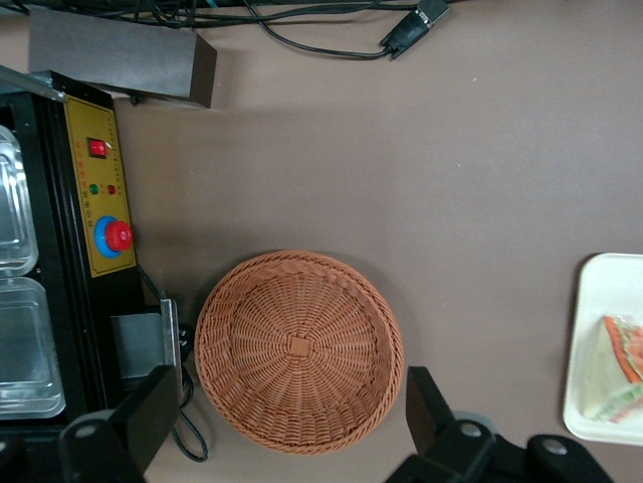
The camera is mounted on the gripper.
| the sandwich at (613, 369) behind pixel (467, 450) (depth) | 15 inches |
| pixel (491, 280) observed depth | 21 inches |
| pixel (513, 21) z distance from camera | 20 inches |
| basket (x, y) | (299, 350) |
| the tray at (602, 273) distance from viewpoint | 21 inches |
